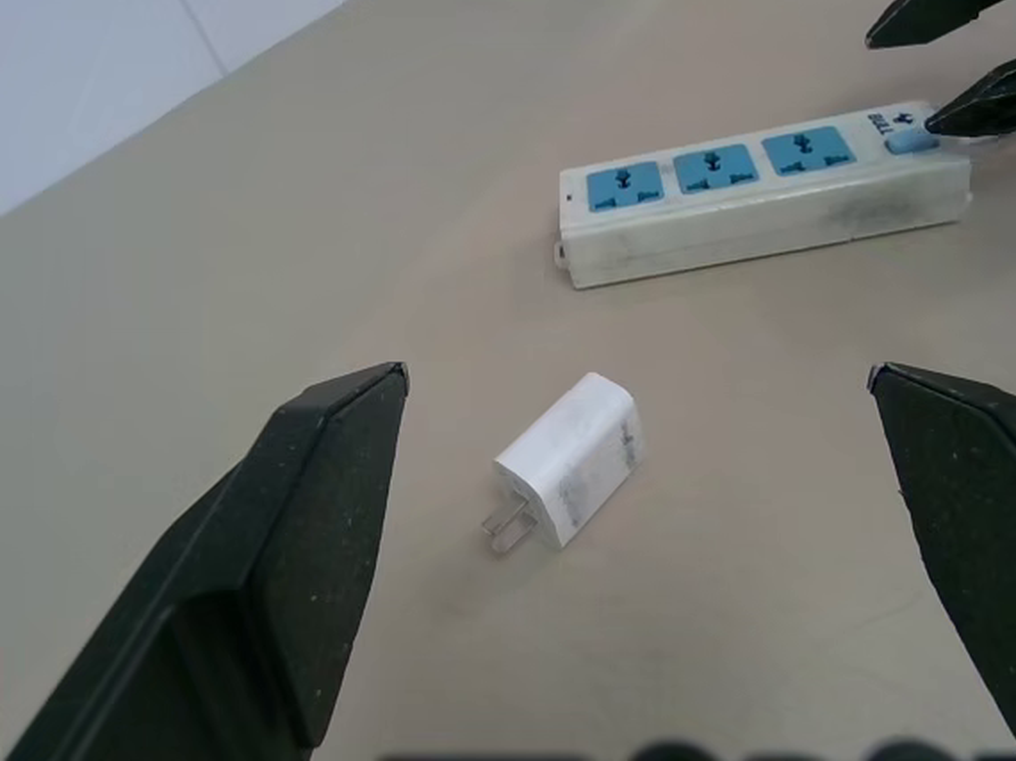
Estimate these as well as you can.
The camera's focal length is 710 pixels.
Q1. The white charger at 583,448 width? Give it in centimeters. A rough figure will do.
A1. 4

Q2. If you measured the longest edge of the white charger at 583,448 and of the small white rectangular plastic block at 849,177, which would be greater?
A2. small white rectangular plastic block

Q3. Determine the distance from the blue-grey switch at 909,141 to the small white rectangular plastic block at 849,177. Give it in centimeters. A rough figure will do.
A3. 3

